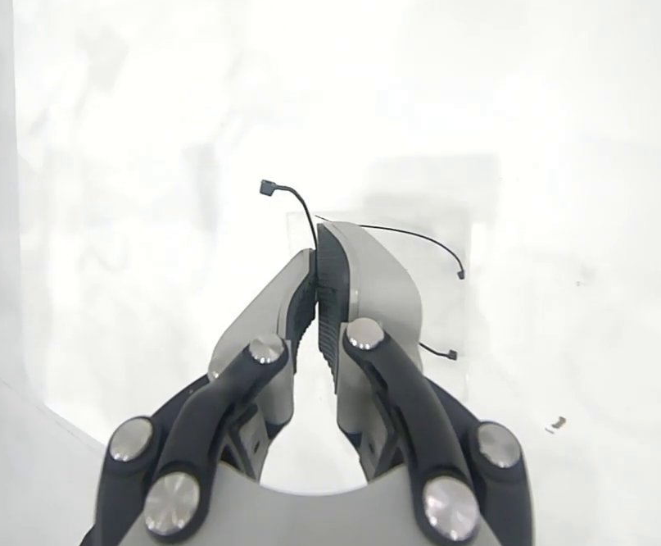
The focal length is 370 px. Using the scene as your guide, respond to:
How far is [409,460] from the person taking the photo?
0.070 m

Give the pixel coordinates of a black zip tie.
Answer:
(265, 189)

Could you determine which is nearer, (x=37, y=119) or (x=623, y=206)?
(x=623, y=206)

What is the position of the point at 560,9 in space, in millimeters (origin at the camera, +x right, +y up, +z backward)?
(106, 122, -164)

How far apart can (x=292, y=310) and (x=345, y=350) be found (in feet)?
0.066

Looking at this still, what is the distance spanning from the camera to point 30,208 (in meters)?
0.341

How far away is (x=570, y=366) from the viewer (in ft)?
0.647

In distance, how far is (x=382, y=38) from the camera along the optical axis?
19.3 cm

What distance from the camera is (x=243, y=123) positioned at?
9.30 inches

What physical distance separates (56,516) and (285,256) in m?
2.496

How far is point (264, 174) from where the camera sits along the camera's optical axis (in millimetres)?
238

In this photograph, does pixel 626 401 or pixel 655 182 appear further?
pixel 626 401

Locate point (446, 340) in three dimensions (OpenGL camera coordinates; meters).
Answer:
(0.067, -0.038, -0.218)

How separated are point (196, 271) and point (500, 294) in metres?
0.210

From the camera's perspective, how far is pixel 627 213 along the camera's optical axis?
17.3 cm

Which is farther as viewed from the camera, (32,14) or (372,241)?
(32,14)

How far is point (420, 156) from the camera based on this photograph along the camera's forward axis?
201mm
